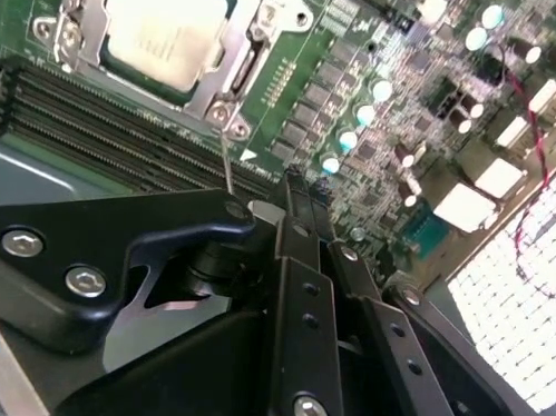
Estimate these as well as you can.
**Question:** closest to cam between pixel column 176, row 368 and the cpu at column 165, row 21?
**Answer:** Pixel column 176, row 368 and the cpu at column 165, row 21 differ in depth, and the closer of them is pixel column 176, row 368.

**Question:** How long would a straight line from the cpu at column 165, row 21 to pixel column 191, row 368 be? No need to be exact.
**Answer:** In the real scene, the cpu at column 165, row 21 and pixel column 191, row 368 are separated by 15 cm, point to point.

**Question:** Tell me the distance between the camera and pixel column 191, row 368. No need to be exact.
**Answer:** The depth of pixel column 191, row 368 is 7 cm.

**Question:** Guess how far pixel column 450, row 399 is from the lens. No need to be exact.
**Answer:** Pixel column 450, row 399 has a depth from the camera of 10 cm.

**Question:** Pixel column 440, row 294 — depth? No need to be exact.
**Answer:** The distance between the lens and pixel column 440, row 294 is 21 cm.

**Question:** In this image, is pixel column 291, row 12 over 9 cm away from the camera? Yes or no?
**Answer:** Yes

**Question:** What's the distance to pixel column 437, row 52 from the camera position? No need to be exact.
**Answer:** Seen from the camera, pixel column 437, row 52 lies at a depth of 19 cm.

**Question:** What's the distance to pixel column 71, row 93 from the camera position? No need to be exact.
**Answer:** The distance between the lens and pixel column 71, row 93 is 20 cm.

